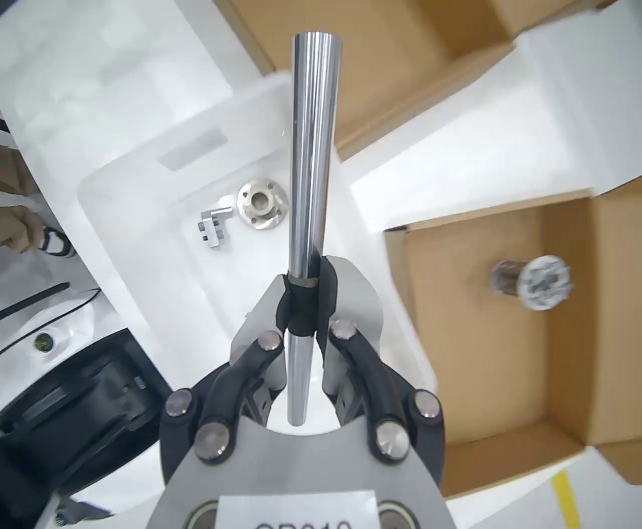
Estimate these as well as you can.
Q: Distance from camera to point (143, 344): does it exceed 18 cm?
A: Yes
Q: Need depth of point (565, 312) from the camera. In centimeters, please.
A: 27.9
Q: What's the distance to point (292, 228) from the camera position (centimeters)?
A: 11.1
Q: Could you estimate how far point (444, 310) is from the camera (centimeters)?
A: 30.7
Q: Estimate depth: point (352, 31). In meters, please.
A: 0.264
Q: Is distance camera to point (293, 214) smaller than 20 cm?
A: Yes
